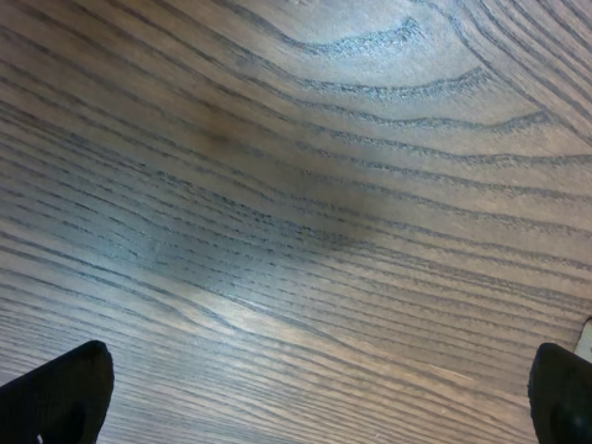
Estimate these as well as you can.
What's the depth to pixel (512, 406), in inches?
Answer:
The camera is 8.6 in from pixel (512, 406).
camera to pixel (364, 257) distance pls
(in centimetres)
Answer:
Roughly 16.3 cm from the viewpoint.
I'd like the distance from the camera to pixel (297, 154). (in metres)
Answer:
Its depth is about 0.141 m.
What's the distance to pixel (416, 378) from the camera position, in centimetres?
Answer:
The depth is 19.8 cm.
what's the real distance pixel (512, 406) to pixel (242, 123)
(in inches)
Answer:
They're about 8.3 in apart.
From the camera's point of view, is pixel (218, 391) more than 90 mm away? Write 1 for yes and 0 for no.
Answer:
1
